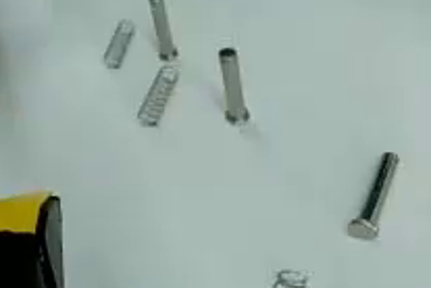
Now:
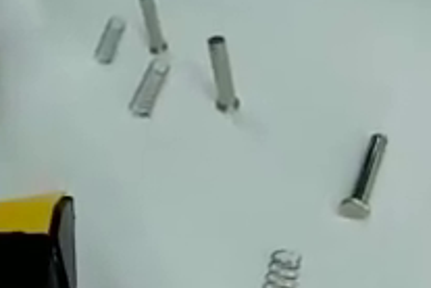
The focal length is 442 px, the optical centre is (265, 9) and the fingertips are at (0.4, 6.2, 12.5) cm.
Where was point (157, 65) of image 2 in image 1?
[166, 73]
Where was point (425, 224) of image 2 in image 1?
out of view
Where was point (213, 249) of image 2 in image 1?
[219, 265]
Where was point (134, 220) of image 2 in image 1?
[139, 231]
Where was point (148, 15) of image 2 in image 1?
[159, 21]
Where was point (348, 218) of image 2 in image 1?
[357, 238]
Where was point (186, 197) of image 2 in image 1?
[193, 210]
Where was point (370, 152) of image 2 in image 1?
[381, 171]
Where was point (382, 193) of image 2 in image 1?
[390, 214]
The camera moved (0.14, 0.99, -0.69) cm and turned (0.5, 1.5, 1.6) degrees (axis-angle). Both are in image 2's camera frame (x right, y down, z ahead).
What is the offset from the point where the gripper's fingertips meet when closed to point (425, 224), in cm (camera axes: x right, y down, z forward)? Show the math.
In image 1: out of view, so can't triangulate
Estimated depth ~ 21.4 cm
Right of the camera ~ 8.9 cm
Down from the camera ~ 11.9 cm
Offset = (right, down, depth) - fingertips = (8.9, 11.9, 21.4) - (0.4, 6.2, 12.5) = (8.5, 5.7, 8.9) cm
Would the fingertips close on that exact spot? no
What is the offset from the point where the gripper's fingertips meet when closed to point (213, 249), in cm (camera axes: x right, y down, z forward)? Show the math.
In image 1: (219, 265)
Lens distortion: too large to triangulate
Estimated depth ~ 21.4 cm
Right of the camera ~ -2.8 cm
Down from the camera ~ 13.0 cm
Offset = (right, down, depth) - fingertips = (-2.8, 13.0, 21.4) - (0.4, 6.2, 12.5) = (-3.2, 6.8, 8.9) cm
Would the fingertips close on that exact spot? no
